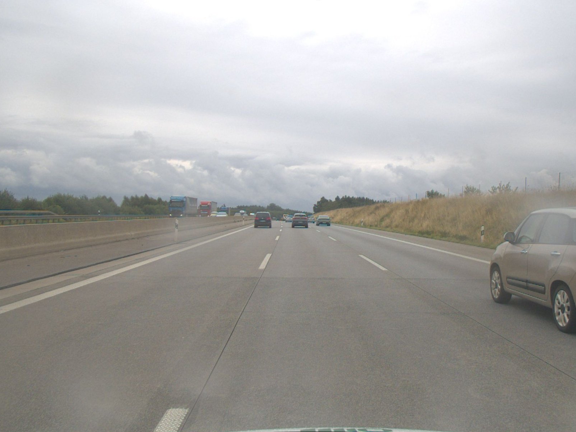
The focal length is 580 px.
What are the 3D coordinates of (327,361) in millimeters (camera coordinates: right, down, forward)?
(411, 1439, 6039)

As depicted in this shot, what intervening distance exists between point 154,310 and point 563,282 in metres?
6.07

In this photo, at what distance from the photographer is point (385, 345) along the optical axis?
22.3 feet

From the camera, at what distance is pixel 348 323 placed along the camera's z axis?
27.1 feet

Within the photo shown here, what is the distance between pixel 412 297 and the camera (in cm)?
1072

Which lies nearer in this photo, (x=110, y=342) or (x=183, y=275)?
(x=110, y=342)

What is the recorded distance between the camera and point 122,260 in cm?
1919

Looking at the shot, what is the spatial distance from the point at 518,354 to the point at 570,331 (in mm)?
1770

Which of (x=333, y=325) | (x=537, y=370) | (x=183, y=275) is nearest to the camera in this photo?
(x=537, y=370)

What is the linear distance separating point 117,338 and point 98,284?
18.3 feet

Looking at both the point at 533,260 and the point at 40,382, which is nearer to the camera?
the point at 40,382

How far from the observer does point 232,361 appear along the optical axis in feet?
19.9

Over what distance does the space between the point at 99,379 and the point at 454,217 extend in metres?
49.5

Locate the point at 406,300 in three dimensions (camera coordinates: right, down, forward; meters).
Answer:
(2.14, 1.45, 10.42)

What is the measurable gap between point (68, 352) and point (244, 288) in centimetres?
568

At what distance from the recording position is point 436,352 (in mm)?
6443

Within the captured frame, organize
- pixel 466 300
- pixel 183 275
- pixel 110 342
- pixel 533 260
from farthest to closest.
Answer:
pixel 183 275, pixel 466 300, pixel 533 260, pixel 110 342

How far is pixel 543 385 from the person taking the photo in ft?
17.0

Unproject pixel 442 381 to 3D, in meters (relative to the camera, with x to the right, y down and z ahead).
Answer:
(1.42, 1.45, 5.31)

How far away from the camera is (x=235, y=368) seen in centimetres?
579

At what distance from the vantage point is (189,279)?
530 inches

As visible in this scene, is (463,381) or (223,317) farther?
(223,317)

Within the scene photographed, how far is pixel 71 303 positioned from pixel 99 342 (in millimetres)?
3306
